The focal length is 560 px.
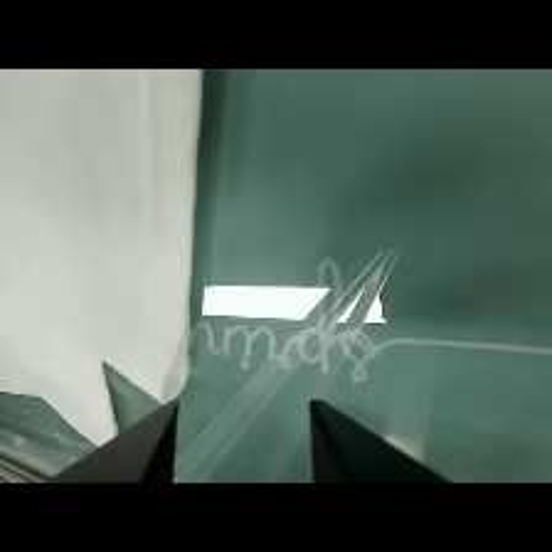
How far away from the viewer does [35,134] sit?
0.723 feet

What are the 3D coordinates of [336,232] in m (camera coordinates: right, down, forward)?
(0.028, -0.022, 0.166)

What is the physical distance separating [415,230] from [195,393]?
0.498 ft

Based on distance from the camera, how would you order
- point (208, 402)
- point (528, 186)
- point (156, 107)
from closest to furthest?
point (528, 186) → point (156, 107) → point (208, 402)

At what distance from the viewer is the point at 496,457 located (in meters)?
0.183

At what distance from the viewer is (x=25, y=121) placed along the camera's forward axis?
0.719 ft

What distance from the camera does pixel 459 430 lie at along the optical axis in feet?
0.609

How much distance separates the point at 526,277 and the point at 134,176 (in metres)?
0.132

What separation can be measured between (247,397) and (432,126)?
0.148 metres

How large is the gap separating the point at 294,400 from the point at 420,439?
0.051 metres

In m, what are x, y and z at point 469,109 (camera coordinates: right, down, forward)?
(0.051, -0.044, 0.125)

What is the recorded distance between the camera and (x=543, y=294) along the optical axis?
14.1cm

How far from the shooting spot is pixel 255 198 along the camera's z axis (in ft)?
0.578

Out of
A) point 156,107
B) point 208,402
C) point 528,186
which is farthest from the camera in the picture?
point 208,402

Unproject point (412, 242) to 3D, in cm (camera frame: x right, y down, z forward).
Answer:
(4.7, -1.7, 15.3)

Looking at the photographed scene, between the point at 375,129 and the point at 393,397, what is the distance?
0.312ft

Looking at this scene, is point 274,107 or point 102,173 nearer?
point 274,107

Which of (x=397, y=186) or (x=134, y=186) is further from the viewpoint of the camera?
(x=134, y=186)

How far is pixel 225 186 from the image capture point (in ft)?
0.591

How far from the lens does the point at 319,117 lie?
0.481ft

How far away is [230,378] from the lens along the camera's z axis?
246 millimetres

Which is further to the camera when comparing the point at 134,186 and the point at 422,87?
the point at 134,186

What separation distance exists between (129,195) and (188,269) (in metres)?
0.035
